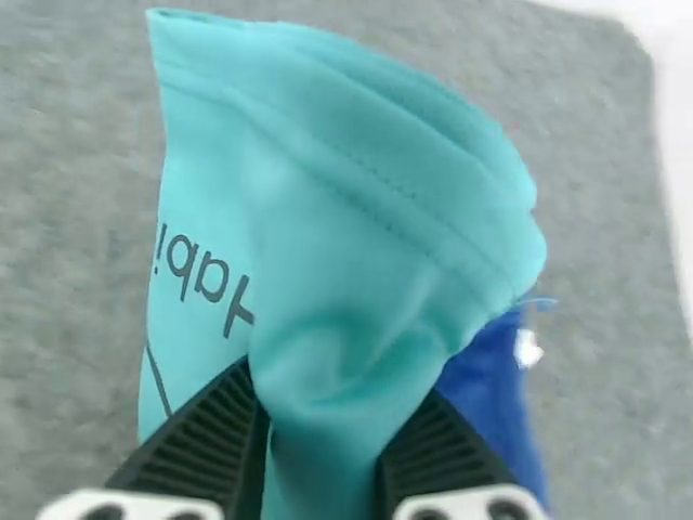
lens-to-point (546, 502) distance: 31.4 cm.
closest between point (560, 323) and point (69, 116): Point (69, 116).
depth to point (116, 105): 28.3 cm.
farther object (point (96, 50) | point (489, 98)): Point (489, 98).
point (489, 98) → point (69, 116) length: 29.1 cm.
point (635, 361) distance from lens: 36.9 cm.
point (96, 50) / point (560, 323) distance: 35.0 cm.
